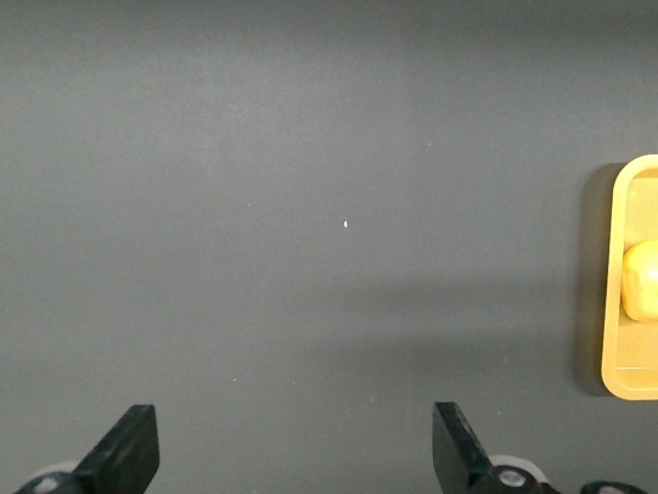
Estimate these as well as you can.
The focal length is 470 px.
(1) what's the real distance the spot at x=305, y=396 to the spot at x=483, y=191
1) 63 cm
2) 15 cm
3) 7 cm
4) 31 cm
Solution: 4
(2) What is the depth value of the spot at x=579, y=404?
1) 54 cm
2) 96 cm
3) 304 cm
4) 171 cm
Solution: 1
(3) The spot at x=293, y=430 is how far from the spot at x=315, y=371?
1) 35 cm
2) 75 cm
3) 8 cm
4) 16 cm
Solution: 3
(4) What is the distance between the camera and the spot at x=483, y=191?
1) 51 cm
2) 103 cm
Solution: 1
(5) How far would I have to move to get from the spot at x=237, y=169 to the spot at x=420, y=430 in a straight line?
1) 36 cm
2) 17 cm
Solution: 1
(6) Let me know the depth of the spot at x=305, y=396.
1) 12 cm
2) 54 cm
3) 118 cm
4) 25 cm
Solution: 2
